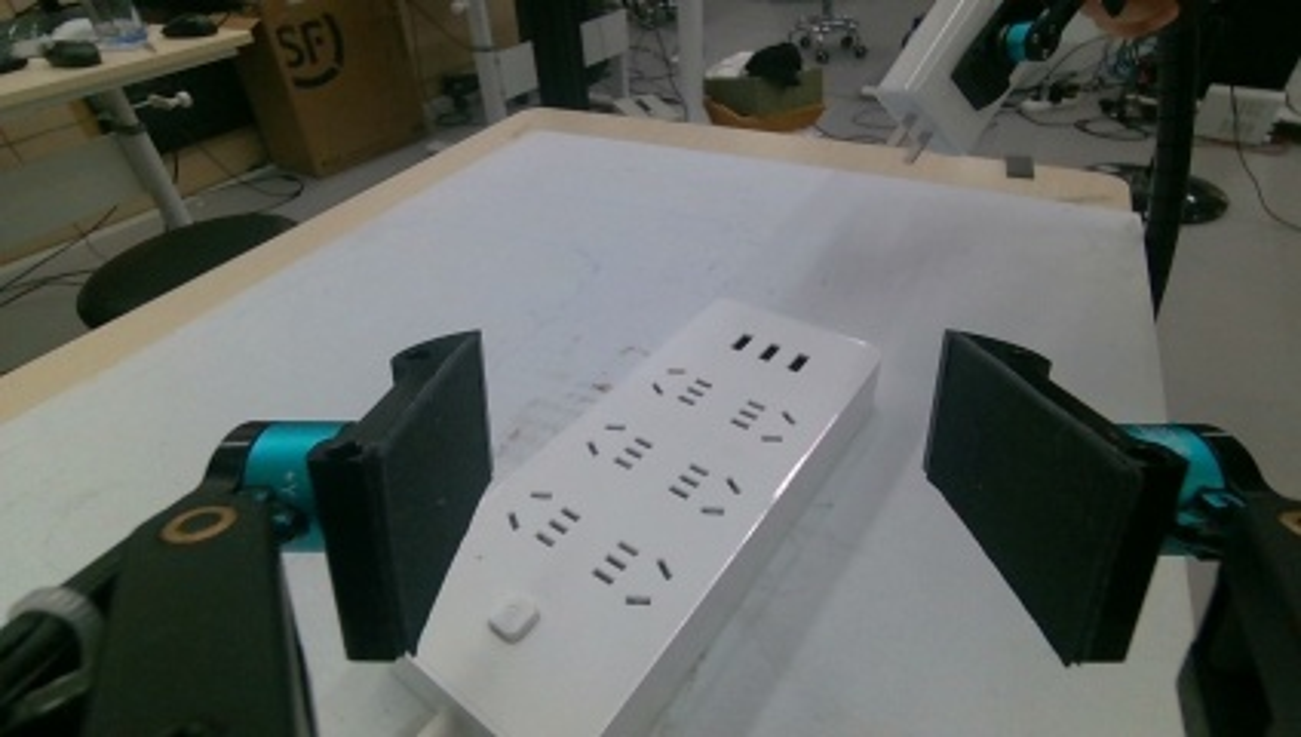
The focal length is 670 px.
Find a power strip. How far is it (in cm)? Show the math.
Pixel: (624, 535)
Endpoints: (544, 450), (743, 588)
Apparent span = sqrt((743 - 544)^2 + (588 - 450)^2) = 242 px
Real span ≈ 8.8 cm
Depth = focal length * real span / apparent span = 670 * 8.8 / 242 = 24.4 cm
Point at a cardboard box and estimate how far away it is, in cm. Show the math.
Pixel: (326, 69)
Endpoints: (251, 99), (408, 58)
Apparent span = sqrt((408 - 251)^2 + (99 - 58)^2) = 162 px
Real span ≈ 56.8 cm
Depth = focal length * real span / apparent span = 670 * 56.8 / 162 = 234.9 cm
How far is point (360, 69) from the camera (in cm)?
236.4
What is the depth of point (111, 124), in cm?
148.3
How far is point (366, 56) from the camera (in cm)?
237.3
